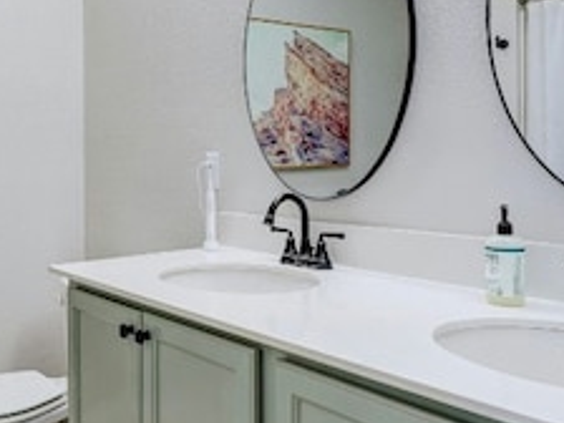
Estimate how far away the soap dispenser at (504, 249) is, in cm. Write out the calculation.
Opposite edges: (504, 203), (504, 306)
Actual size ≈ 19.9 cm
Apparent size = 306 - 203 = 103 px
Focal length ≈ 650 px
Distance = focal length × actual size / apparent size = 650 × 19.9 / 103 = 125.6 cm
